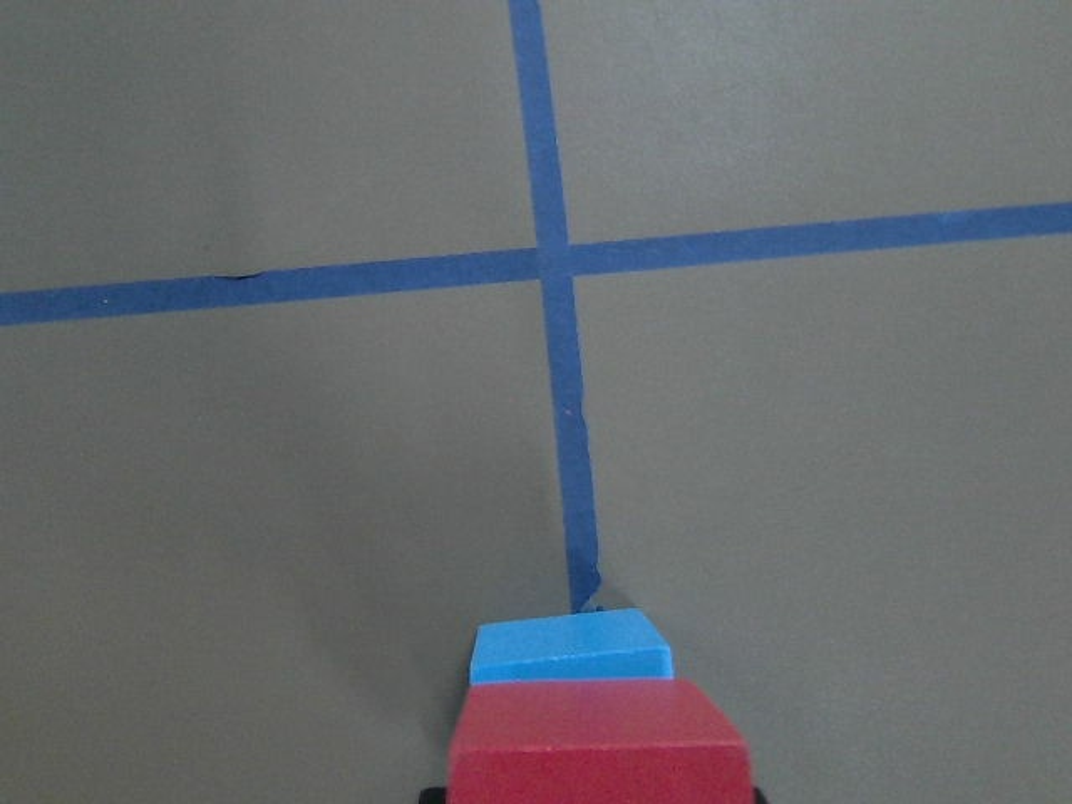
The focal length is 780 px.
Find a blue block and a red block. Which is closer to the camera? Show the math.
Blue block: pixel (620, 644), depth ≈ 19.8 cm
Red block: pixel (649, 741), depth ≈ 14.1 cm
Compare the depths: 14.1 < 19.8
Closer to the camera: red block
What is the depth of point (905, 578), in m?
0.24
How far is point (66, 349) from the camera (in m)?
0.23
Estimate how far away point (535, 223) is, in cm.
23.9
